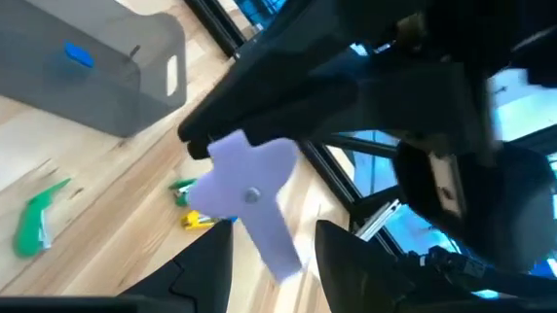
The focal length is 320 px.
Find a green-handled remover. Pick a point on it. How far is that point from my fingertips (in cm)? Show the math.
Where the fingertips would meet: pixel (276, 233), depth ≈ 11.0 cm
Green-handled remover: pixel (32, 242), depth ≈ 23.3 cm
Forward = object depth - fingertip depth = 23.3 - 11.0 = 12.3 cm
Right of the fingertips ≈ -17.0 cm
Down from the fingertips ≈ 2.9 cm
Distance = sqrt(forward^2 + right^2 + down^2) = sqrt(12.3^2 + (-17.0)^2 + 2.9^2) = 21.2 cm
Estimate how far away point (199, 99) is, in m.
0.473
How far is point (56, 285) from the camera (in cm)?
24.6
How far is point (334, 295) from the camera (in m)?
0.088
